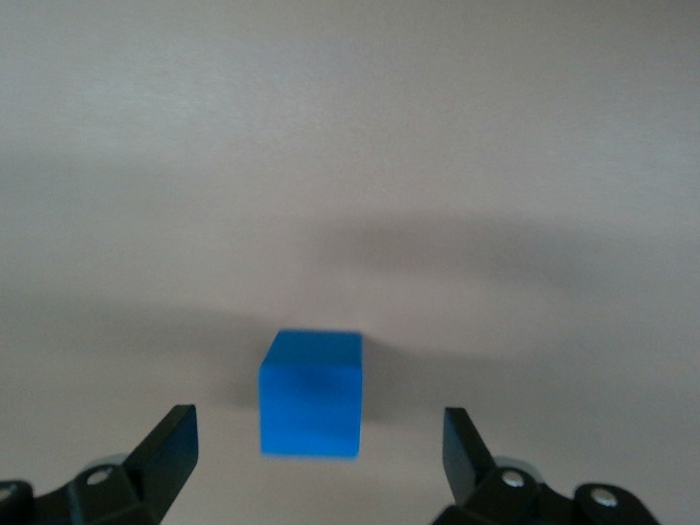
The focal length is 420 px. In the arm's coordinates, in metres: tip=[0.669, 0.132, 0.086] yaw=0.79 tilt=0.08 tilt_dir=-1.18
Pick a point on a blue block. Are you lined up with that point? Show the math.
Blue block: at (312, 393)
Going straight down, the gripper lands at: (332, 371)
Offset right in the image: about -0.009 m
Offset up in the image: about -0.011 m
Image right, in the arm's axes = (cos(yaw), sin(yaw)) = (cos(0.79), sin(0.79)) = (0.704, 0.710)
Image up, in the arm's axes = (-sin(yaw), cos(yaw)) = (-0.710, 0.704)
Move = offset right * image right + offset up * image up = -0.009 * (0.704, 0.710) + (-0.011) * (-0.710, 0.704) = (0.001, -0.014) m
New position = tip + move = (0.669, 0.132) + (0.001, -0.014) = (0.670, 0.118) m
Length of the move = sqrt(0.001^2 + (-0.014)^2) = 0.014 m
Lined up (within 0.02 m)? 0.014 < 0.02, so yes
